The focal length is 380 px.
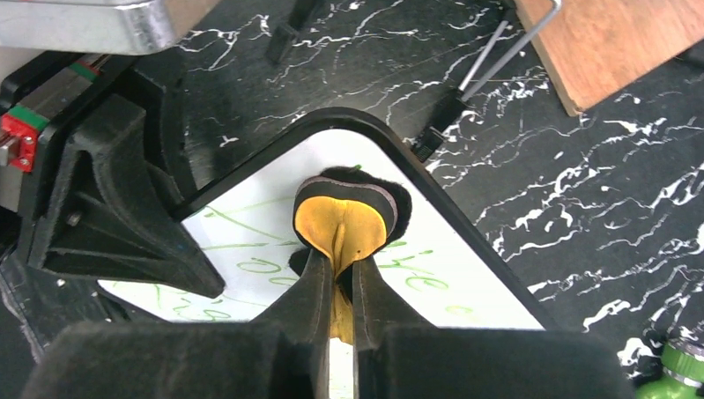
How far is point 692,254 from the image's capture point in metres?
0.390

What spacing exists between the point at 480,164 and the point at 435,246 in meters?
0.232

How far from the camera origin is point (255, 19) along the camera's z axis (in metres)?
0.332

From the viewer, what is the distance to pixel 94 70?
0.362 ft

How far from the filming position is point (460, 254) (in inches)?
6.04

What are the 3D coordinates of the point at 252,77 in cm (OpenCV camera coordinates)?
(-8.7, -10.6, 33.5)

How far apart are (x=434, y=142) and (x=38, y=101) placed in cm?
30.1

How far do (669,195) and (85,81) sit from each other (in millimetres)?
482

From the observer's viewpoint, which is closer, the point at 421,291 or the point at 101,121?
the point at 101,121

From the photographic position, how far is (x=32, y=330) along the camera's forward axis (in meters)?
0.329

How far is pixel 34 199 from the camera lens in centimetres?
11.4

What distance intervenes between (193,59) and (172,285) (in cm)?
22.1

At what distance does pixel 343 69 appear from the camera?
342 mm

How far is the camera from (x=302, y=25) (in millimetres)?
335

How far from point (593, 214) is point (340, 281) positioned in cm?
34.7

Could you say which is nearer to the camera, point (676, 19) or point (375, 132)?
point (375, 132)

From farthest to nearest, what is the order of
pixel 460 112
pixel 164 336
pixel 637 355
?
pixel 637 355 → pixel 460 112 → pixel 164 336

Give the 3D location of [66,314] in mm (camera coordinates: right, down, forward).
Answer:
(-255, 103, 334)

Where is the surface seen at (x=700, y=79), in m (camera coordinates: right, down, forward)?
(0.344, -0.118, 0.377)

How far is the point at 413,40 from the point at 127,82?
28.1 cm

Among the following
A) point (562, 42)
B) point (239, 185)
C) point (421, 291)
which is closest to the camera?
point (239, 185)

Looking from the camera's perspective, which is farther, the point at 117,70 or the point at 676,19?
the point at 676,19

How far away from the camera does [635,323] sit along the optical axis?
389 millimetres
